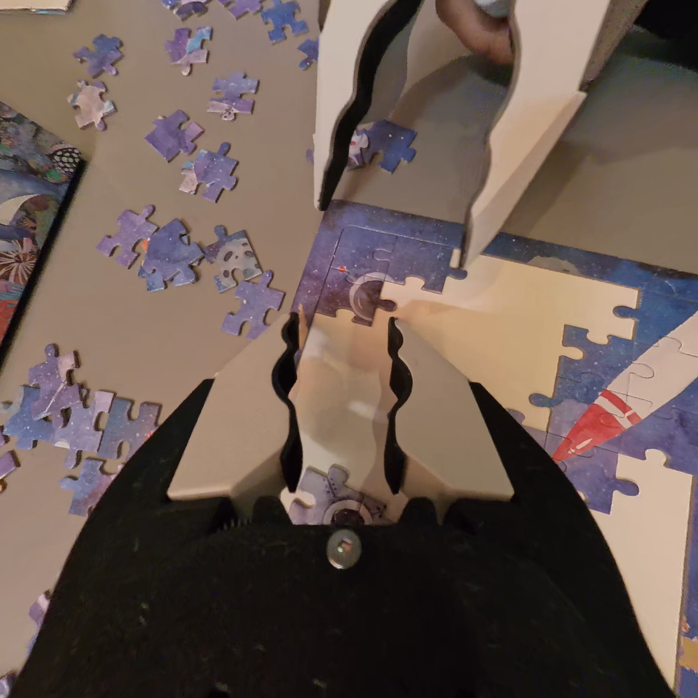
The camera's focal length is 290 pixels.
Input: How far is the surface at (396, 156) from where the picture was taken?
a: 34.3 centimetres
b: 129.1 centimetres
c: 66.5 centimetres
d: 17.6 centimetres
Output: d
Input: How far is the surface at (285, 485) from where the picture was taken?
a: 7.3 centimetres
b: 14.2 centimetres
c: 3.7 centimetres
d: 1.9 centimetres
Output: a
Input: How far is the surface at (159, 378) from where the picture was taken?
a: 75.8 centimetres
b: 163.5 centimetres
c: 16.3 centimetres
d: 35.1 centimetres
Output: c
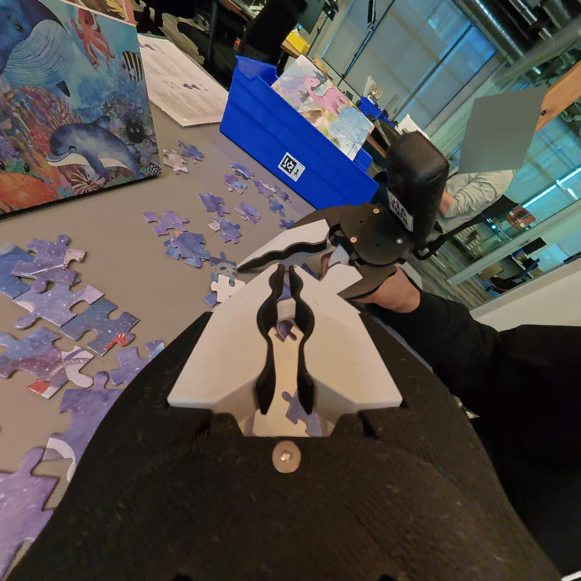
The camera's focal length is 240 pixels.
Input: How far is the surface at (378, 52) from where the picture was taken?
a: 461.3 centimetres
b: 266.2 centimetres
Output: a
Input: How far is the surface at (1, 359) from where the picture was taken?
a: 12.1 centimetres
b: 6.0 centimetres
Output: a
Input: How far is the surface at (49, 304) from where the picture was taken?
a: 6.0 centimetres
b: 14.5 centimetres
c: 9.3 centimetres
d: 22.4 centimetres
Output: b
